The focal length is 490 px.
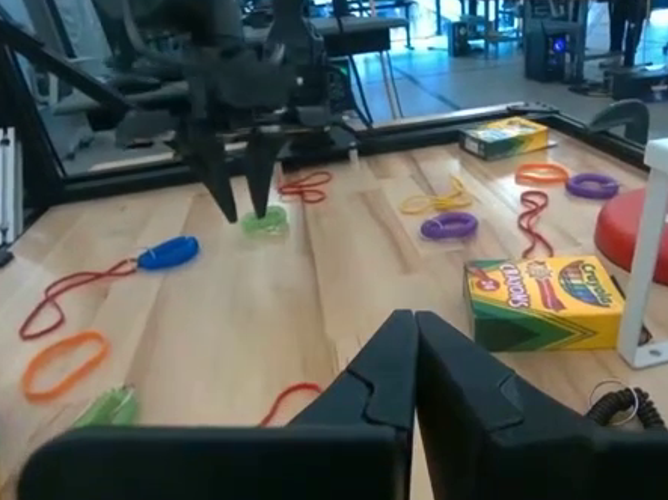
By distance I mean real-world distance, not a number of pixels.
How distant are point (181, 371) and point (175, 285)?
0.12 m

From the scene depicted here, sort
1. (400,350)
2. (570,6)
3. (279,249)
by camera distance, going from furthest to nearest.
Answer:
1. (570,6)
2. (279,249)
3. (400,350)

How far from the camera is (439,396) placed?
7.9 cm

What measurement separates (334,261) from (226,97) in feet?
0.54

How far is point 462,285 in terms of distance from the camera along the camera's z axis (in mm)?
381

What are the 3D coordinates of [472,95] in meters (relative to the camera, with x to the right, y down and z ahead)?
(1.104, -1.228, 3.790)

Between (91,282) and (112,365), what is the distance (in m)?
0.14

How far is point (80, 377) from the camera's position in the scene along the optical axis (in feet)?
1.15

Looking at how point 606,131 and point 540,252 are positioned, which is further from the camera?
point 606,131

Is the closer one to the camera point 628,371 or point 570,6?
point 628,371

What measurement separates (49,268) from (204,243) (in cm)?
15.5

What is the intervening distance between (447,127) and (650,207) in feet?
1.70

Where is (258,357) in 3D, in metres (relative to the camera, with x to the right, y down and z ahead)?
(-0.051, 0.073, 0.339)

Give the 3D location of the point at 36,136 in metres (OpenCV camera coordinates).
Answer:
(-0.377, -0.145, 0.651)

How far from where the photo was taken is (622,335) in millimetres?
279

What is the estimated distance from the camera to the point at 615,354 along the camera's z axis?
290mm

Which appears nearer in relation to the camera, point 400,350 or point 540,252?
point 400,350

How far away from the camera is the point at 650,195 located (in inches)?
9.14

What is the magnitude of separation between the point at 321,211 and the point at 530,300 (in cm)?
28.7

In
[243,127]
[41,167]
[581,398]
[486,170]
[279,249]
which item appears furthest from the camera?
[41,167]

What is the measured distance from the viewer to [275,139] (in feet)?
1.49

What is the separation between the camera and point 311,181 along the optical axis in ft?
2.09

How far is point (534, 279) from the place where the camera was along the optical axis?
327mm
